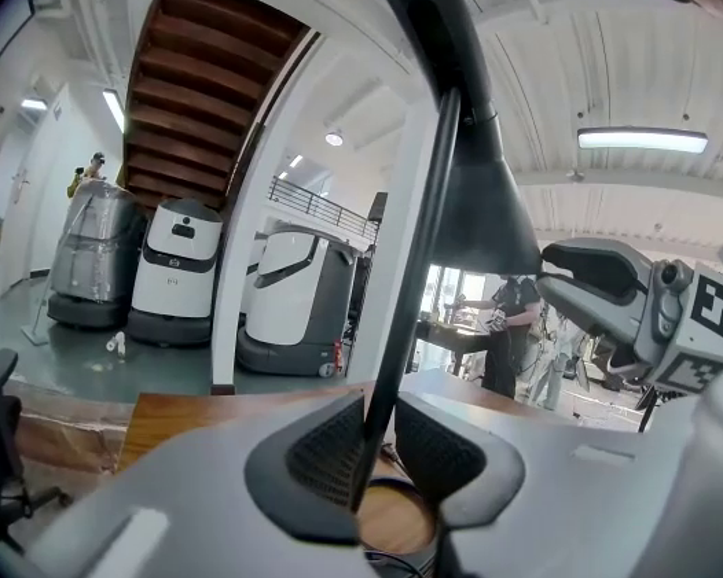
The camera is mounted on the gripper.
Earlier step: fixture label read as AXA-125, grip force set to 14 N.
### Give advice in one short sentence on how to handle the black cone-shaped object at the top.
Support it gently and move it slowly so it doesn't tip or get knocked.

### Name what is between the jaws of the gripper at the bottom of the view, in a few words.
A thin black pole

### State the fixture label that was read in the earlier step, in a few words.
AXA-125

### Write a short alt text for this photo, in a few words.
Robot grippers at work in a workshop

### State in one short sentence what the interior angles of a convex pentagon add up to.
The interior angles of a convex pentagon add up to 540 degrees.

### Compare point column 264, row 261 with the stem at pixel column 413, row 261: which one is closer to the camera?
the stem at pixel column 413, row 261

